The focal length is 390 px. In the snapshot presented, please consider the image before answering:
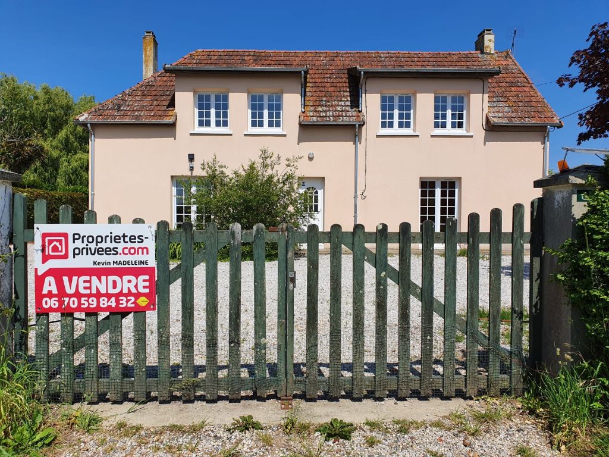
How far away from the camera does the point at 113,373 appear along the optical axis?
125 inches

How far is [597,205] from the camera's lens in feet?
9.37

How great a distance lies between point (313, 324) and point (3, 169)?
278cm

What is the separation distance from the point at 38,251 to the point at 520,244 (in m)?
4.01

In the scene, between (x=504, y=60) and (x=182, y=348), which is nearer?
(x=182, y=348)

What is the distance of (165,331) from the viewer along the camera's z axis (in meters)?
3.23

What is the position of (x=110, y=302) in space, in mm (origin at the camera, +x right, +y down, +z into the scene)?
(-1593, 607, 3160)

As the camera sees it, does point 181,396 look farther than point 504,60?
No

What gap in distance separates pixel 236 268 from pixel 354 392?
1.47m

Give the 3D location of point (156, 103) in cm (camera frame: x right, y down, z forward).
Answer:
(-526, -445, 1371)

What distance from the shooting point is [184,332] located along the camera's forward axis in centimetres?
320

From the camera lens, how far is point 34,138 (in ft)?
81.7

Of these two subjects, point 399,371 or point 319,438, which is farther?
point 399,371

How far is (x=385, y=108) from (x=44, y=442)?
13312 mm

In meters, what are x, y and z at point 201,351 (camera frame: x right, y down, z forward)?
(-1.19, 1.43, 4.48)

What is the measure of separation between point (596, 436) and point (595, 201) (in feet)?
5.59

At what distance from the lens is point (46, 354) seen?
3.13 metres

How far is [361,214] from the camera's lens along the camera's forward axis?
13625 millimetres

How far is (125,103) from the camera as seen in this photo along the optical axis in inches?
538

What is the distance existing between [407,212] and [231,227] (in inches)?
448

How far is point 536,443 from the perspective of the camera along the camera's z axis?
2795 mm
